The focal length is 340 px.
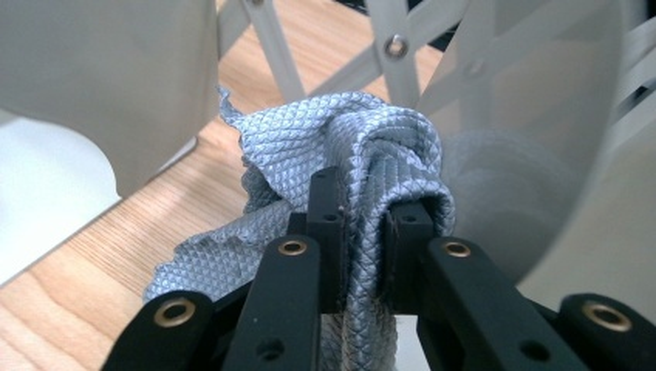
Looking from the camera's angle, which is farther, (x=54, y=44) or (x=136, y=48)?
(x=136, y=48)

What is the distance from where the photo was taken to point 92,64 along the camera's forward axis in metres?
0.108

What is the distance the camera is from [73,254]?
0.156 meters

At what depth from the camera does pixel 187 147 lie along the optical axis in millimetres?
206

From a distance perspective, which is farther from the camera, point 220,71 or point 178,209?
point 220,71

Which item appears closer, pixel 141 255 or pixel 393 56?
pixel 393 56

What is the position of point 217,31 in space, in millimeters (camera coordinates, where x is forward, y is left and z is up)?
(160, 52, 73)

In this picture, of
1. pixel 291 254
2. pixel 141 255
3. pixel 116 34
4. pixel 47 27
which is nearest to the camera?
pixel 291 254

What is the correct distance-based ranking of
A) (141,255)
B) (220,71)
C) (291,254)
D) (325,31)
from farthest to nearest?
(325,31) > (220,71) > (141,255) > (291,254)

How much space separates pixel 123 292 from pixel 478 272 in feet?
0.500

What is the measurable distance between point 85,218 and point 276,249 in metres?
0.145

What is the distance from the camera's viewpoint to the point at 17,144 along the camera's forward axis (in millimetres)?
183

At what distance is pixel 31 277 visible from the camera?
14.8 cm

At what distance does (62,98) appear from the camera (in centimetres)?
10.5

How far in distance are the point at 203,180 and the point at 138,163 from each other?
0.149 feet

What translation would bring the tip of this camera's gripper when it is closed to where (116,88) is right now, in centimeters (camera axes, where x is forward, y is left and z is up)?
(0.9, 8.5, 4.2)

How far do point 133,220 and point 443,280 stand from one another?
162mm

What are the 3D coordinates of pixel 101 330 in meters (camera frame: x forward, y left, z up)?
(0.141, 0.095, -0.061)

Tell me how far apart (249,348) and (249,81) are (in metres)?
0.234

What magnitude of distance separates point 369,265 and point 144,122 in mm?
116

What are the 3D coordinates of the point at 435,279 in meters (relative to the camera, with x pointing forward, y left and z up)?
(0.067, -0.022, -0.019)

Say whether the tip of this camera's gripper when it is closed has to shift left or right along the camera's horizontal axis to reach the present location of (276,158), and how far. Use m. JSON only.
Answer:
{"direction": "left", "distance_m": 0.028}

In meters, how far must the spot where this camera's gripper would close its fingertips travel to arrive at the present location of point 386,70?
0.056

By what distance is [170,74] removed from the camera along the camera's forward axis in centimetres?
14.4

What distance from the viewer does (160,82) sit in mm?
141

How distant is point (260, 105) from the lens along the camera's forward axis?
240 millimetres

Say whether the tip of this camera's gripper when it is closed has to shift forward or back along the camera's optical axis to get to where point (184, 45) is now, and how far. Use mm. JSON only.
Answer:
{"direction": "forward", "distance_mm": 31}
